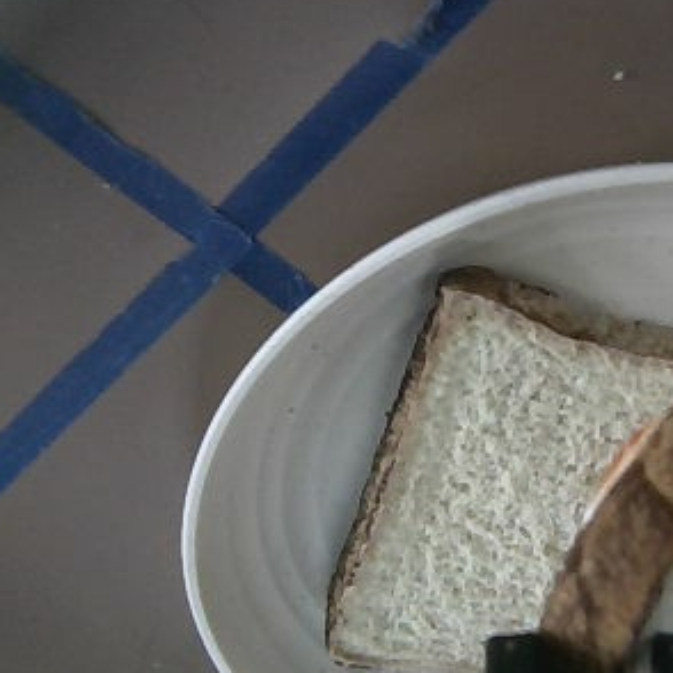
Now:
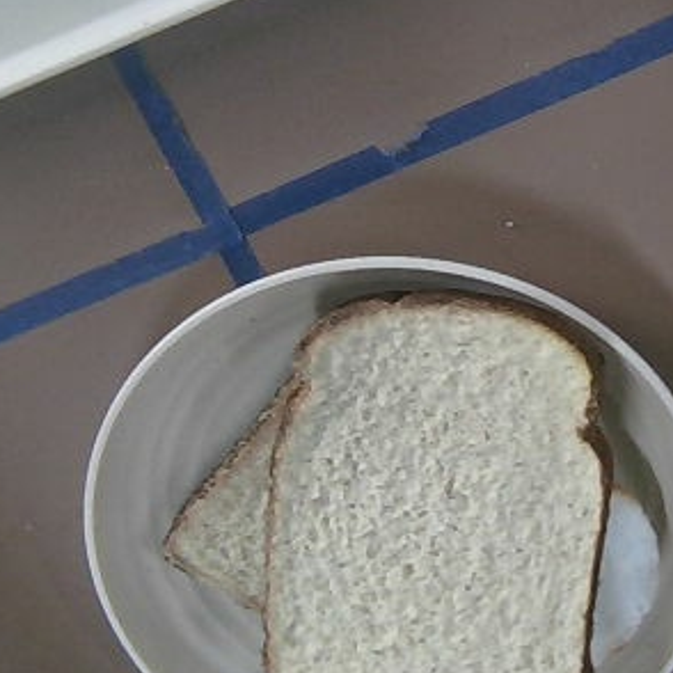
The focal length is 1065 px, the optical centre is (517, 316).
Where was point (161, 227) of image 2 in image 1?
[138, 269]
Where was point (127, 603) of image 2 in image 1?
out of view
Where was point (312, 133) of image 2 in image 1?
[285, 57]
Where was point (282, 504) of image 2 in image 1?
[455, 565]
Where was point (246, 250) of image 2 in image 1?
[265, 255]
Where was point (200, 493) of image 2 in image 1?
[344, 577]
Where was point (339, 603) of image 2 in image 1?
hidden
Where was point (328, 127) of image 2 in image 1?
[304, 37]
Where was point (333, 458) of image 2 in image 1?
[499, 489]
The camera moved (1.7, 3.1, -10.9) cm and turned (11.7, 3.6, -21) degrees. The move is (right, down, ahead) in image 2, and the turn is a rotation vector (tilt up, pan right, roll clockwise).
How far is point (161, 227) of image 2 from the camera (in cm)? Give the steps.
Match in image 1: (138, 269)
Lens distortion: small
With the camera's turn undone = (138, 269) rotated by (-11.7, -3.6, 21) degrees = (66, 335)
Parallax in y = 335 - 227 = 108 px
Pixels from centre = 335 - 316 = 19 px
Depth = (focal length * move down - pixels from centre * move ahead) / parallax = (1065 * 3.1 - 19 * (-10.9)) / 108 = (3301.5 - (-207.1)) / 108 = 3508.6 / 108 = 32.5 cm
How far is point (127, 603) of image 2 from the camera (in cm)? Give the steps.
Match in image 1: out of view, so can't triangulate
Depth by eye: about 35.1 cm
